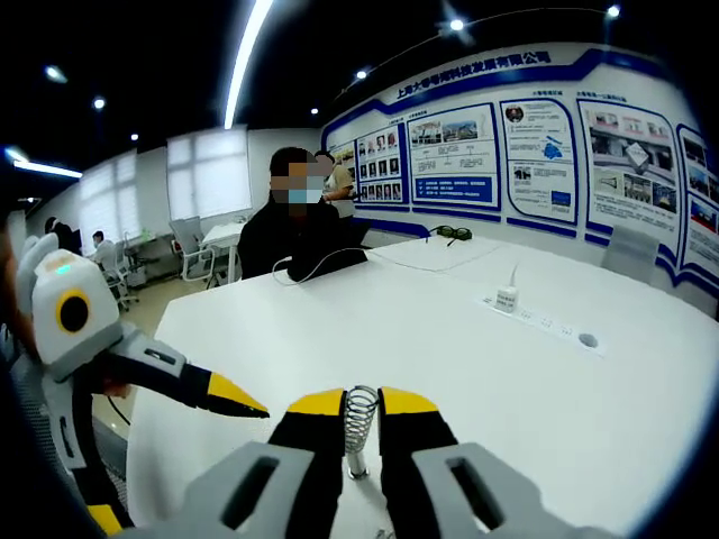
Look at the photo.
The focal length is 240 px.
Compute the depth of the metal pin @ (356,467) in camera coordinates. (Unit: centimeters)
Approx. 12.9 centimeters
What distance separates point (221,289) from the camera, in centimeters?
Approx. 54.4 centimeters
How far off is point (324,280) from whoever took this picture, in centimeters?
Approx. 56.6 centimeters
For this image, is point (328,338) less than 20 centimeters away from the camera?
No
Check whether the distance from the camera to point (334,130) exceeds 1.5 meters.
Yes
